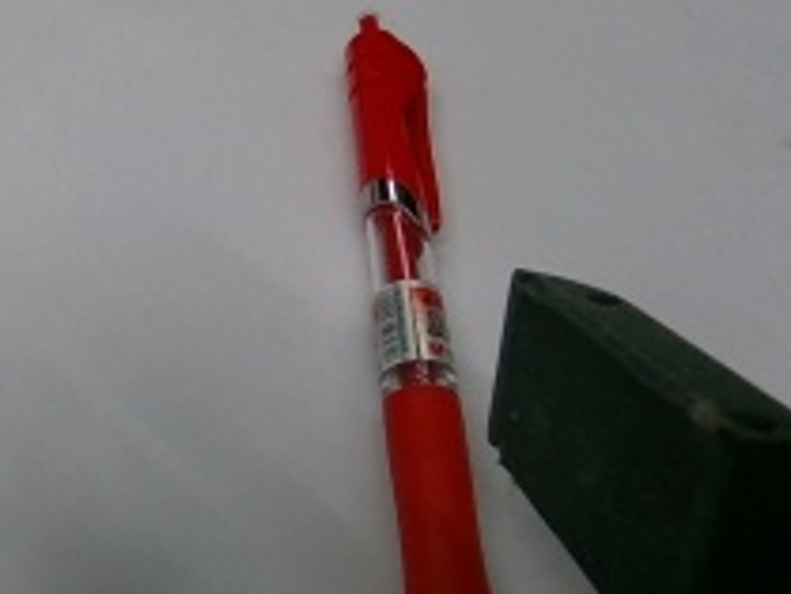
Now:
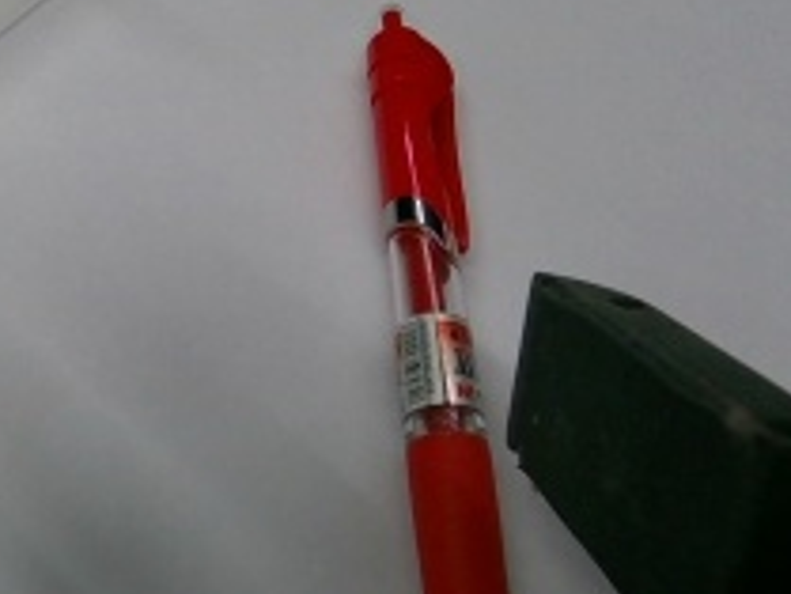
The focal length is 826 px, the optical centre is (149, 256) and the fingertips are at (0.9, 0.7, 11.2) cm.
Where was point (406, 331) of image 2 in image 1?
[383, 297]
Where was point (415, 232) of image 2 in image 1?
[388, 209]
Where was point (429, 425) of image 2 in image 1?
[403, 381]
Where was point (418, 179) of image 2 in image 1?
[392, 163]
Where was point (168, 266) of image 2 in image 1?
[159, 248]
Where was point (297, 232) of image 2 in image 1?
[280, 215]
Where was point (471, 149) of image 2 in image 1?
[444, 141]
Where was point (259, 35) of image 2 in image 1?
[244, 39]
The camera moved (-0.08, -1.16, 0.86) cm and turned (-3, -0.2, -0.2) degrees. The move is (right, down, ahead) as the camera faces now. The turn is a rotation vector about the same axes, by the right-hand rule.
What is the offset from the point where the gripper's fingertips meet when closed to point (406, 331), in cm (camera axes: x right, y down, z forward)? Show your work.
Same point in image 1: (383, 297)
Lens distortion: small
Corrected for the turn = (383, 297) rotated by (3, 0.2, 0.2) degrees = (386, 255)
Disparity in y = 255 - 331 = -76 px
Pixels from centre = 255 - 256 = -1 px
Depth = (focal length · move down - pixels from centre · move ahead) / disparity = (826 · (-1.16) - (-1) · 0.86) / (-76) = (-958.16 - (-0.86)) / (-76) = -957.3 / (-76) = 12.6 cm
Right of the camera = (x - centre x) · depth / focal length = (406 - 149) · 12.6 / 826 = 3.9 cm
Down from the camera = (y - centre y) · depth / focal length = (331 - 256) · 12.6 / 826 = 1.1 cm
From the fingertips = (right, down, depth) - fingertips = (3.9, 1.1, 12.6) - (0.9, 0.7, 11.2) = (3.0, 0.4, 1.4) cm
Between the fingers? maybe
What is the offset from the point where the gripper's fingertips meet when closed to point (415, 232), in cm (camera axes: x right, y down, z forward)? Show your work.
Same point in image 1: (388, 209)
Lens distortion: small
Corrected for the turn = (388, 209) rotated by (3, 0.2, 0.2) degrees = (392, 166)
Disparity in y = 166 - 232 = -66 px
Pixels from centre = 166 - 256 = -90 px
Depth = (focal length · move down - pixels from centre · move ahead) / disparity = (826 · (-1.16) - (-90) · 0.86) / (-66) = (-958.16 - (-77.4)) / (-66) = -880.76 / (-66) = 13.3 cm
Right of the camera = (x - centre x) · depth / focal length = (415 - 149) · 13.3 / 826 = 4.3 cm
Down from the camera = (y - centre y) · depth / focal length = (232 - 256) · 13.3 / 826 = -0.4 cm
From the fingertips = (right, down, depth) - fingertips = (4.3, -0.4, 13.3) - (0.9, 0.7, 11.2) = (3.4, -1.1, 2.1) cm
Between the fingers? no
